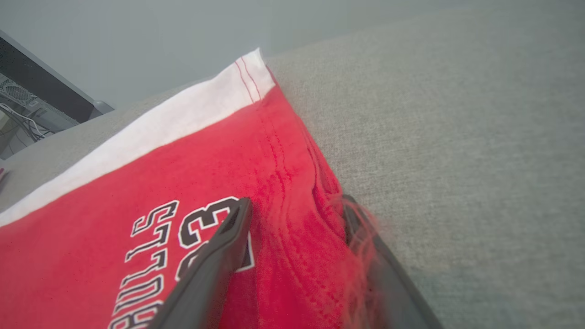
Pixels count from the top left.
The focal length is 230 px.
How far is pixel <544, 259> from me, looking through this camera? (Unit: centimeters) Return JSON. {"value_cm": 6.5}
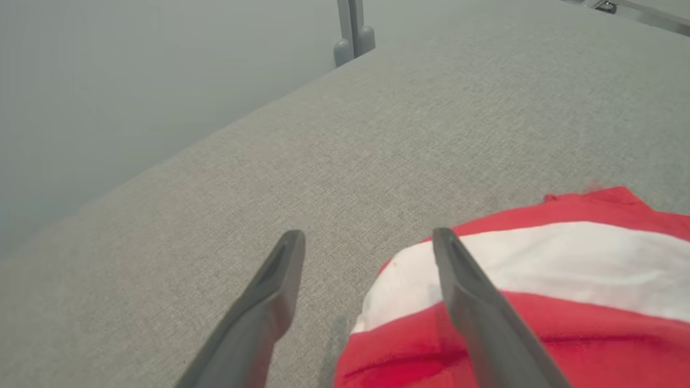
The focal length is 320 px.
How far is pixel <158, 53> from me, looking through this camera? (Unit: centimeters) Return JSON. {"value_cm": 48.8}
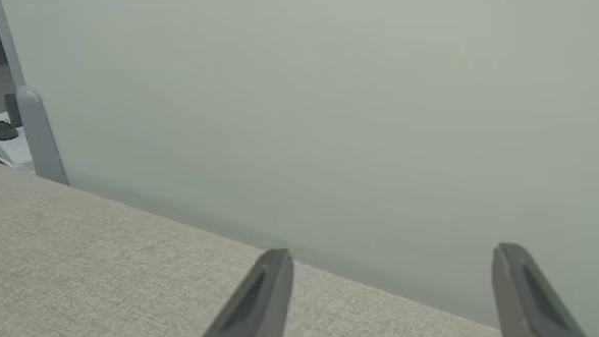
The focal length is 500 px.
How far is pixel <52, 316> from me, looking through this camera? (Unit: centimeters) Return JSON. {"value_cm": 21.2}
